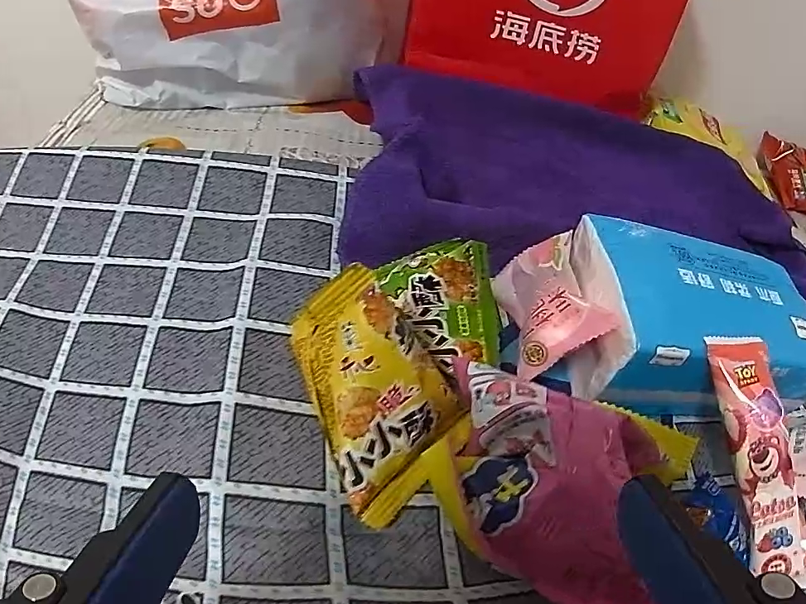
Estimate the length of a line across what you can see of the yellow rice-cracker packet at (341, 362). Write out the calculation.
Real size ≈ 7.0 cm
Edge pixels: (302, 308), (412, 461)
Size in pixels = √((412 − 302)² + (461 − 308)²) = 188 px
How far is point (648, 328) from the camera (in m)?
0.193
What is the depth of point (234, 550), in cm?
15.7
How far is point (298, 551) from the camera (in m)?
0.161
